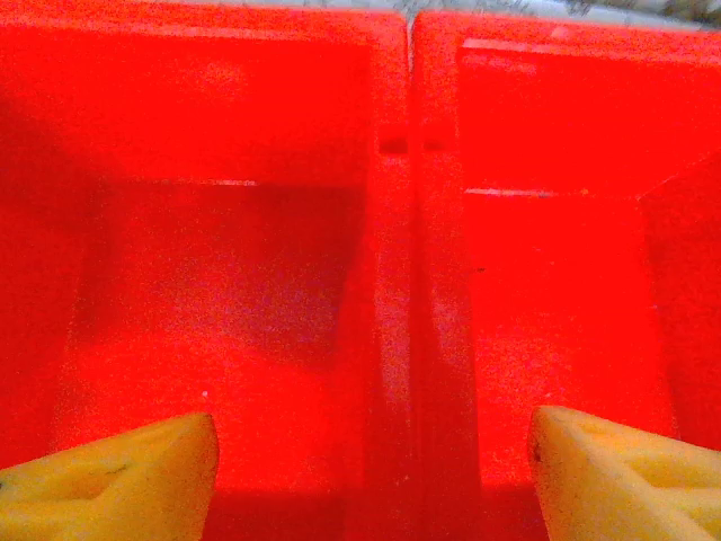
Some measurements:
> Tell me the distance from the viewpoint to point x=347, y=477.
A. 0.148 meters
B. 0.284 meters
A. 0.148 meters
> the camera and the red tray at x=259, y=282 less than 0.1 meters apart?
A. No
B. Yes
A. No
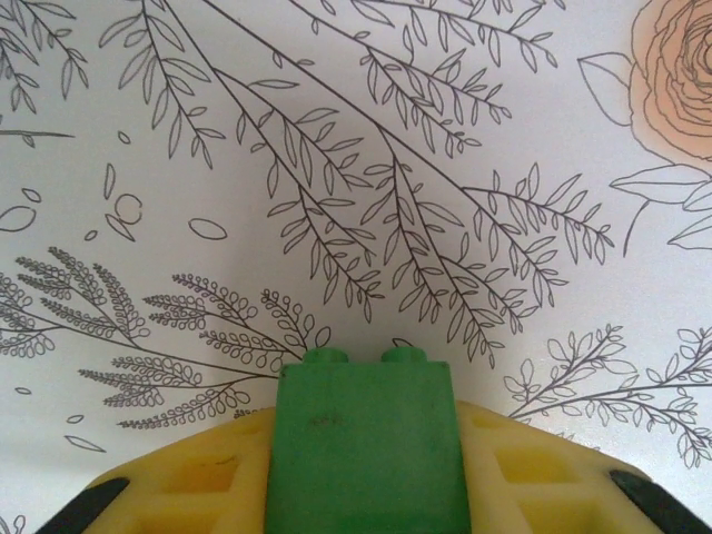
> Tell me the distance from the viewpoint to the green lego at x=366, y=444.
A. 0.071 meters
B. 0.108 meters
A. 0.071 meters
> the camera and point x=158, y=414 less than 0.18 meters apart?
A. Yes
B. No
A. Yes
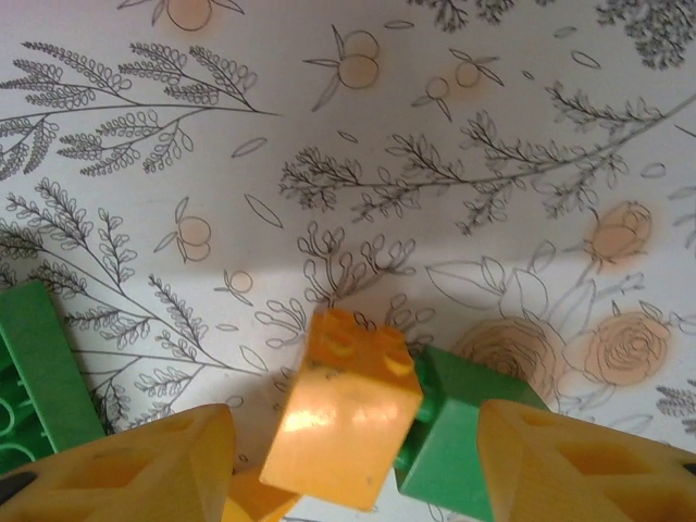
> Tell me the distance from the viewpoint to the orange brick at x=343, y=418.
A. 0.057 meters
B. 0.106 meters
B. 0.106 meters
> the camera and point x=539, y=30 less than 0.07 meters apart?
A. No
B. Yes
A. No
